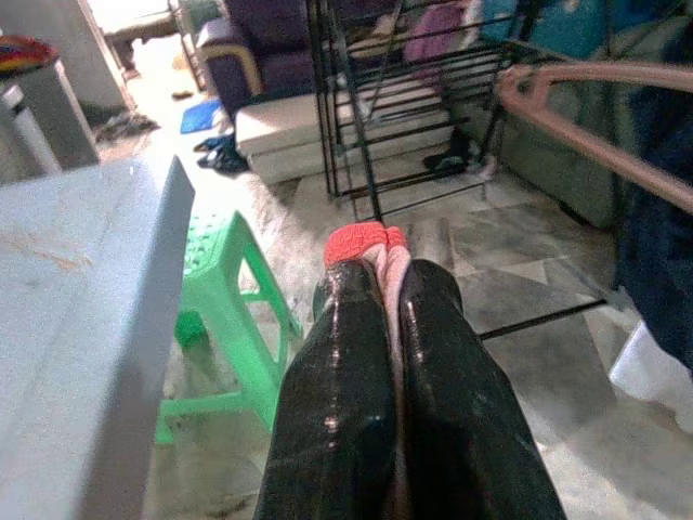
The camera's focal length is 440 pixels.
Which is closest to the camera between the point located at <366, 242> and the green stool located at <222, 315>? The point located at <366, 242>
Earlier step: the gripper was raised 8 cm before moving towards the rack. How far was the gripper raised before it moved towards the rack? The gripper was raised 8 cm.
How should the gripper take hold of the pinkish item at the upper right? Close the fingers gently around one of its thin bars and lift it slowly so it doesn't snag on the rack.
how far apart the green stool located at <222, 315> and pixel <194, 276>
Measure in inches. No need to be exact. About 3 in
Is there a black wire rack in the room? Yes, there is.
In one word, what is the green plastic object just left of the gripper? Stool
